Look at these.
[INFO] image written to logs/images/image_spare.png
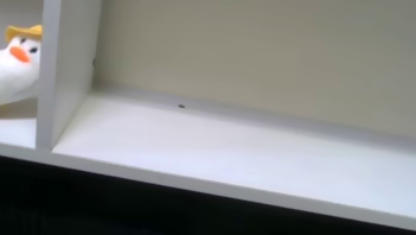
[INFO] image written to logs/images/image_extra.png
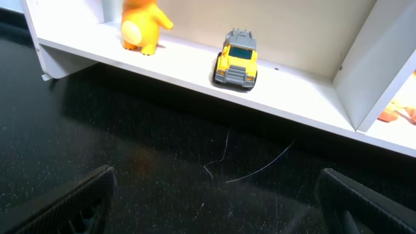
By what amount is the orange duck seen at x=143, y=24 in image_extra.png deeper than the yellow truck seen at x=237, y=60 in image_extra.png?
2.0 in

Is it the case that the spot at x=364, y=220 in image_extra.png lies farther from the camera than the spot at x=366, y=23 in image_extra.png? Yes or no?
no

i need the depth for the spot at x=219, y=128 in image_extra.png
15.1 in

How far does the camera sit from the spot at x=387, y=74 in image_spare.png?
20.6 in

